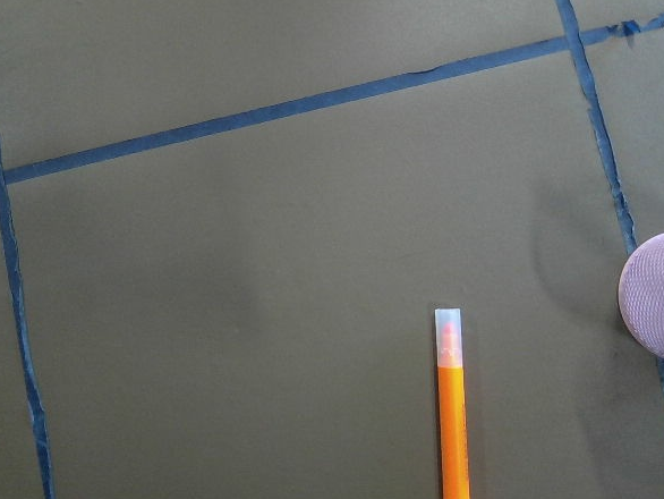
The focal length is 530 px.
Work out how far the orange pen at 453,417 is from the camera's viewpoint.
32.7 cm
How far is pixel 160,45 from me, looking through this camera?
36.6 cm
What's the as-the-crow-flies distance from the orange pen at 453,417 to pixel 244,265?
16.5 cm
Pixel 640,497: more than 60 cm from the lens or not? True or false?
False
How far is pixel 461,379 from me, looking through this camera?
33.0 cm
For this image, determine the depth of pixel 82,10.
37.2 cm
